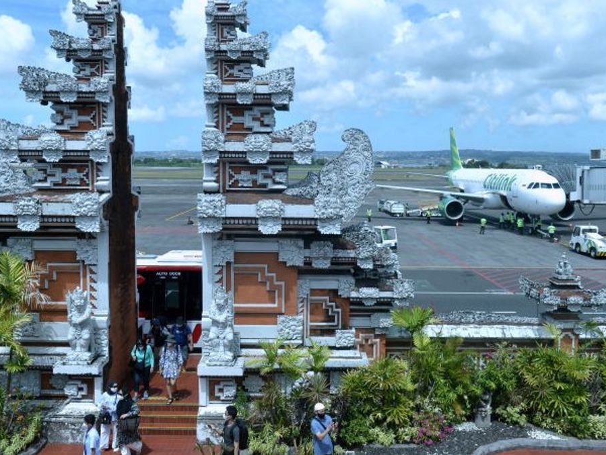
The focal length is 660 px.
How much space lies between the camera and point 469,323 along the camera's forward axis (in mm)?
13587

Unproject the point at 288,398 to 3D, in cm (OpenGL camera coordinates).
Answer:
(-25, -295, -1139)

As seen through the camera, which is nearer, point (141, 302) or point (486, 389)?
point (486, 389)

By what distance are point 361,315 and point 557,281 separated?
4108 mm

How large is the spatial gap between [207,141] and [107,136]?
2.05 metres

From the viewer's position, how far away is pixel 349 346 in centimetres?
1262

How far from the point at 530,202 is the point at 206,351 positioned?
4230cm

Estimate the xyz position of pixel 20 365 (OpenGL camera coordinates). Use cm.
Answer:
(-496, -241, -1157)

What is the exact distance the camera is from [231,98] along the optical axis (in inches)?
505

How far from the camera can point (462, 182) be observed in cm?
6684

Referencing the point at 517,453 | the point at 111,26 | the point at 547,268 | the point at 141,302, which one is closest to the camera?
the point at 517,453

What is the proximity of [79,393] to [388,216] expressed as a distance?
5404cm

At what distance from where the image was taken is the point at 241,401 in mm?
11713

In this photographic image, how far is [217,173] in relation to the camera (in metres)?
13.1

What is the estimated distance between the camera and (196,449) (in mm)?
11598

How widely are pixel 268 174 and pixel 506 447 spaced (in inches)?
262

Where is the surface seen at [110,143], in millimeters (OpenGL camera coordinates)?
(-3844, 1670, -13172)

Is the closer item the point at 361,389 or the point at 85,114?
the point at 361,389

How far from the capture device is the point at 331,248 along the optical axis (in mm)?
12413

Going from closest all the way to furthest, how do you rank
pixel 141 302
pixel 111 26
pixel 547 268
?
pixel 111 26
pixel 141 302
pixel 547 268

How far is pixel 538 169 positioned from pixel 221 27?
164 ft

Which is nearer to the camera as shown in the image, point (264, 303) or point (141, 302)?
point (264, 303)

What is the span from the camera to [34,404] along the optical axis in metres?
12.5
